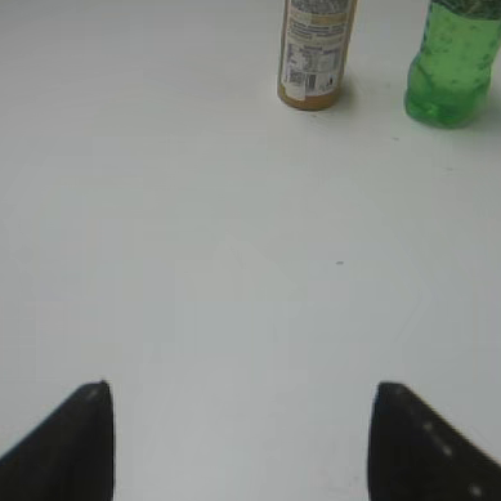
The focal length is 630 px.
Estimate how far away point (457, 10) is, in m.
0.428
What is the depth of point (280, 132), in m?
0.502
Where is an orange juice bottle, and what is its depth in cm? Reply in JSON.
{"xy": [316, 43], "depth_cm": 46.7}
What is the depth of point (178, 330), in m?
0.390
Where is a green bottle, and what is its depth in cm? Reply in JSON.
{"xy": [455, 50], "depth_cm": 45.2}
